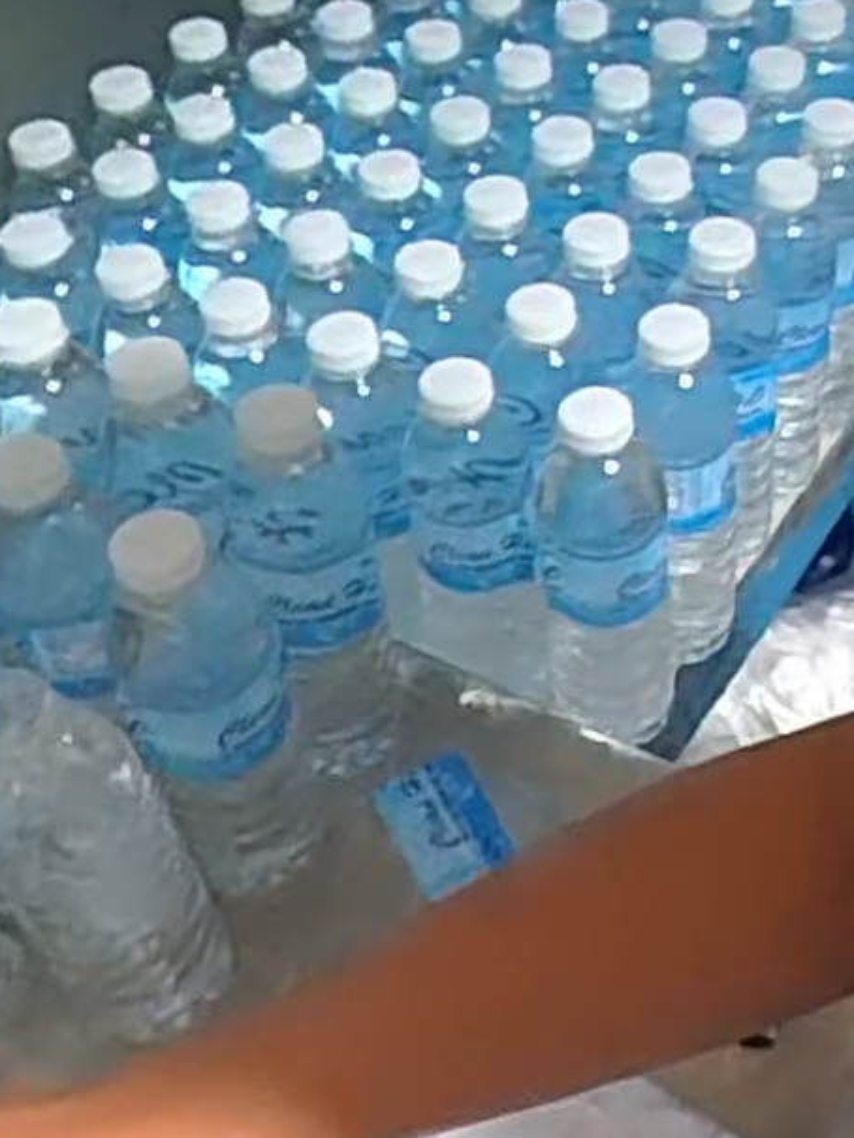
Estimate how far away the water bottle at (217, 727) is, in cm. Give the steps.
Endpoints: (158, 508), (256, 897)
True size ≈ 15.9 cm
Size in the image = √((256 − 158)² + (897 − 508)²) = 401 px
Focal length ≈ 1420 px
Depth = focal length × true size / size in the image = 1420 × 15.9 / 401 = 56.3 cm
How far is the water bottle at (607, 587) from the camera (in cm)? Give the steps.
Endpoints: (596, 384), (619, 741)
True size ≈ 16.6 cm
Size in the image = √((619 − 596)² + (741 − 384)²) = 358 px
Depth = focal length × true size / size in the image = 1420 × 16.6 / 358 = 65.8 cm
